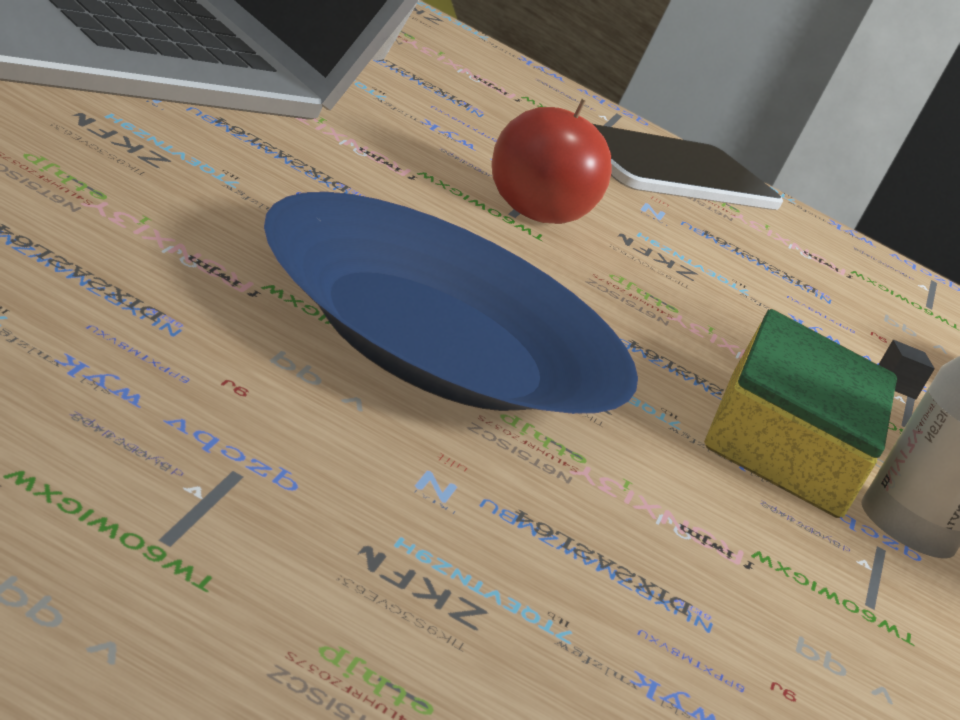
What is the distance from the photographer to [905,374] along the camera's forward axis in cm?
106.4

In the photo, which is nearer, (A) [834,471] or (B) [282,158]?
(A) [834,471]

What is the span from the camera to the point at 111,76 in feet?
3.086

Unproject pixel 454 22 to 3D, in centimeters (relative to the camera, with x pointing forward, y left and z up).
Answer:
(133.1, 1.6, 21.7)

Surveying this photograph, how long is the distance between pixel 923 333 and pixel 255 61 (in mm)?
415

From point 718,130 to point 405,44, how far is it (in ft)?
7.785

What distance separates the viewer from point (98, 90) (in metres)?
0.941

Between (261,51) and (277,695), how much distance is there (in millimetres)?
539

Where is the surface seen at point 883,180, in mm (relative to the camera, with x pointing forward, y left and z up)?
(3144, -614, 273)

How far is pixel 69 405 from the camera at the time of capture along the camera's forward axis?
683 mm

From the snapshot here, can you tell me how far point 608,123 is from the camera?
4.201 feet

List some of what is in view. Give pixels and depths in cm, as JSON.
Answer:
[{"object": "sponge", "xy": [804, 414], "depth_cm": 87.3}, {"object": "block", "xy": [907, 368], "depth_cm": 106.3}]

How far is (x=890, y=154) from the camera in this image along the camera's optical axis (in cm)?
233.6

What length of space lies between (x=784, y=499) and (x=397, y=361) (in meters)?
0.193

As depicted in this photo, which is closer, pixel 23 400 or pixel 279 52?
pixel 23 400

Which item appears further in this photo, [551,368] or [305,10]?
[305,10]

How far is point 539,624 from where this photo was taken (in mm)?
692

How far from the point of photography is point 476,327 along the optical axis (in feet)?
2.904
